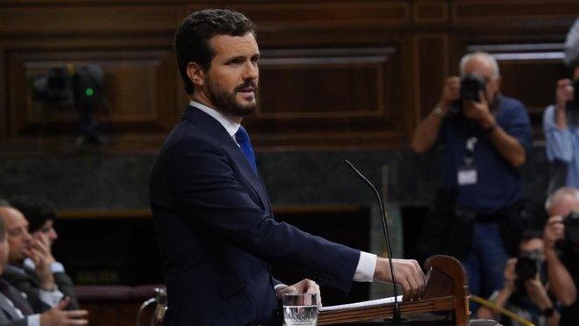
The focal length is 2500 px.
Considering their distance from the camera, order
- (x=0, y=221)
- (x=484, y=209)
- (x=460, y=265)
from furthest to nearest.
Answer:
(x=484, y=209) → (x=0, y=221) → (x=460, y=265)

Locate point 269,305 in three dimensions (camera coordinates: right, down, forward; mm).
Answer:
(-42, 305, 5332)

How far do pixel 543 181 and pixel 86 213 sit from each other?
8.26 feet

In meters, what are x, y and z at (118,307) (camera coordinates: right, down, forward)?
(-0.88, 0.74, 12.89)

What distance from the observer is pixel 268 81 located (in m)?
13.9

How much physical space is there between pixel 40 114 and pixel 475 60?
2965mm

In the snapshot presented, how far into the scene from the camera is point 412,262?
16.6 feet

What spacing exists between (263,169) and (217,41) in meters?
8.32

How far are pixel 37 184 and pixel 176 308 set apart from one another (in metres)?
8.59

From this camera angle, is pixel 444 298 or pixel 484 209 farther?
pixel 484 209

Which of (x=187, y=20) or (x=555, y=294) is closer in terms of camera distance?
(x=187, y=20)

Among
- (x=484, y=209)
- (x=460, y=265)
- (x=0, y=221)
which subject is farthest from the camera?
(x=484, y=209)

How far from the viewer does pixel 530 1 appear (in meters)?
13.8

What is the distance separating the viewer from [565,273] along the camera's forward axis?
10445mm

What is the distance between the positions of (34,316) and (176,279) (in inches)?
157

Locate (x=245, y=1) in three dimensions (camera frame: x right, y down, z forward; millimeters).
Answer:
(-244, -892, 13828)

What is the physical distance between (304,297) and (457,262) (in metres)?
0.33

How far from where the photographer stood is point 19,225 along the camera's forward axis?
10.9 m

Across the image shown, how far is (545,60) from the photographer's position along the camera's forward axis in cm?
1377

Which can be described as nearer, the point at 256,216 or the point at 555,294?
the point at 256,216

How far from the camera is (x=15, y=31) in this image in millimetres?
13867

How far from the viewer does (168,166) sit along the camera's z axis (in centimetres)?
531

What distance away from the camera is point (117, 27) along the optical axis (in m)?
13.9
